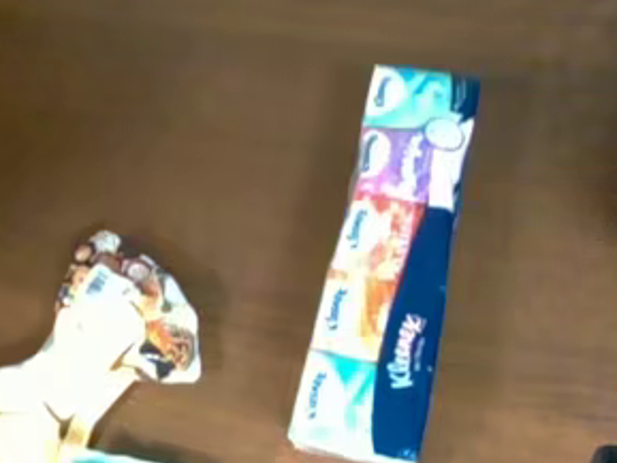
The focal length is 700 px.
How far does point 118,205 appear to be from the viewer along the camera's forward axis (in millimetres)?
544

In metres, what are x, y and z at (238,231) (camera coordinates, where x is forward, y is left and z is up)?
(0.520, 0.054, 0.000)

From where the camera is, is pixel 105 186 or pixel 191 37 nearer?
pixel 105 186

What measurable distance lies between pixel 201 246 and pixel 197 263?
0.014 m

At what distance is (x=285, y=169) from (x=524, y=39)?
21.7 centimetres

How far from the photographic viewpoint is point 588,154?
1.687ft

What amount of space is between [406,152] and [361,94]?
11.9 cm

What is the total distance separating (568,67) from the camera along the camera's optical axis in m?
0.551

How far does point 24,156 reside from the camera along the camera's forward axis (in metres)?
0.579

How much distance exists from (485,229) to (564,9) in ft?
0.685

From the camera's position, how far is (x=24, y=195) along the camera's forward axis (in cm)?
56.1

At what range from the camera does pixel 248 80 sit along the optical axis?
58.5cm

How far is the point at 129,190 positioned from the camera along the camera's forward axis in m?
0.549

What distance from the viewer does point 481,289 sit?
47.8 cm

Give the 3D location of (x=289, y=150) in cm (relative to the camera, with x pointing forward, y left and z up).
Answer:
(54.8, 1.6, 6.3)

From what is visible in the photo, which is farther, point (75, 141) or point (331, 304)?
point (75, 141)

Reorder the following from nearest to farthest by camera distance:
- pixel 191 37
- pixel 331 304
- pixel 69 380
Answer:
pixel 331 304
pixel 69 380
pixel 191 37

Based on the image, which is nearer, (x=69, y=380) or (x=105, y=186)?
(x=69, y=380)

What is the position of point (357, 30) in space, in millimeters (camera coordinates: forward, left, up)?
(594, -40, 169)

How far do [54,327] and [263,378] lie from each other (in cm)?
15.1

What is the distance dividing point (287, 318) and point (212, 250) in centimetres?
8.0

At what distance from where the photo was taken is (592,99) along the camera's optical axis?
53.5 cm

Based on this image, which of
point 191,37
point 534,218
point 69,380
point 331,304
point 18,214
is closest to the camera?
point 331,304
